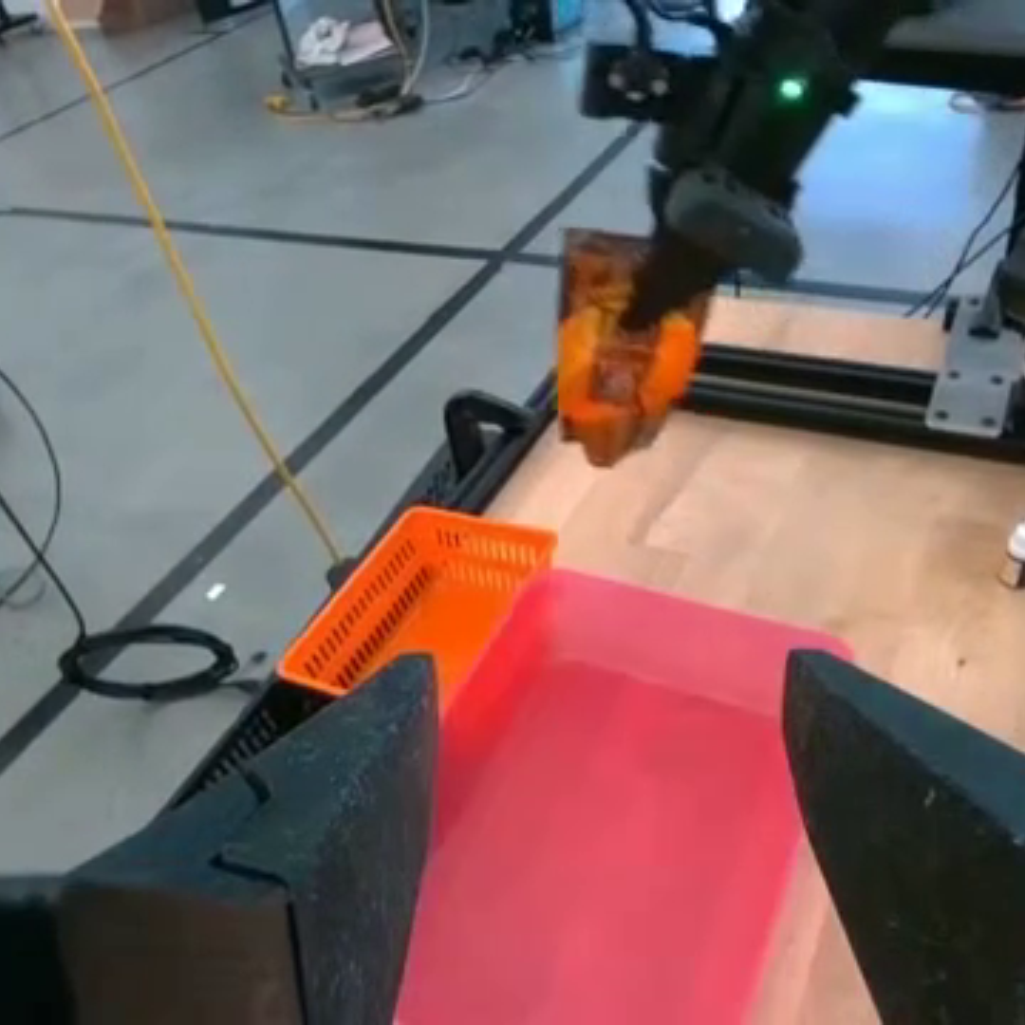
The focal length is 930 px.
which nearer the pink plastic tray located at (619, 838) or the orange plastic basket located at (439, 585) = The pink plastic tray.
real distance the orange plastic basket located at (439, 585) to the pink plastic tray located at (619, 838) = 217 mm.
